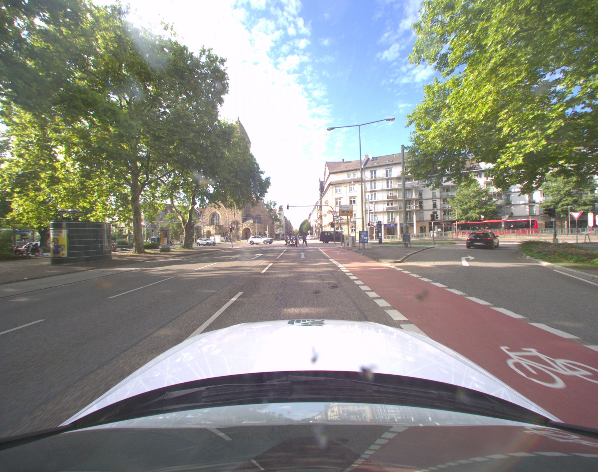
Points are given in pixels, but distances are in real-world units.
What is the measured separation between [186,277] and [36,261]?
55.4 feet

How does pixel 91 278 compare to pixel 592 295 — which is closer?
pixel 592 295

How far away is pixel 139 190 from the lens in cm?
2141

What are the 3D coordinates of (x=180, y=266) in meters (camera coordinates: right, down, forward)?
(-7.01, 1.79, 12.84)

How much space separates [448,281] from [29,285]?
15348 mm

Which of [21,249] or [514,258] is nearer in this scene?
[514,258]

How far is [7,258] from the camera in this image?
17.5 metres

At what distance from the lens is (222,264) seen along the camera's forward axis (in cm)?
1238

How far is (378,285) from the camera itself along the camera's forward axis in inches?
253

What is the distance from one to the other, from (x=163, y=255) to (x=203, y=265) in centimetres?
1129

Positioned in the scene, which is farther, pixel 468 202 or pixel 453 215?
pixel 453 215

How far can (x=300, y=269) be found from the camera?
970 centimetres

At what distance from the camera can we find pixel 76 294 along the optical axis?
264 inches

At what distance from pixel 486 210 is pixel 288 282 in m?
53.4

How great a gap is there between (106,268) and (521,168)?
32.6m

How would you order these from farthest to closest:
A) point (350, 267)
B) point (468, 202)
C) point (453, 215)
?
1. point (453, 215)
2. point (468, 202)
3. point (350, 267)

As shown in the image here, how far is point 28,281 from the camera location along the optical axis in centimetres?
987

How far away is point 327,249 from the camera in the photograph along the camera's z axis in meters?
22.1

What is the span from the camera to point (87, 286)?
815 cm

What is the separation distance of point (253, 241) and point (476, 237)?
32367 millimetres

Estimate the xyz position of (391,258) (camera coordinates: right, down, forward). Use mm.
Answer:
(4729, 1261, 12015)

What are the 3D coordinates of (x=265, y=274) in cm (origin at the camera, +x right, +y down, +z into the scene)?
(-145, 152, 871)

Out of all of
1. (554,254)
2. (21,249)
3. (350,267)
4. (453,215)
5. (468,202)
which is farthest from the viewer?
(453,215)
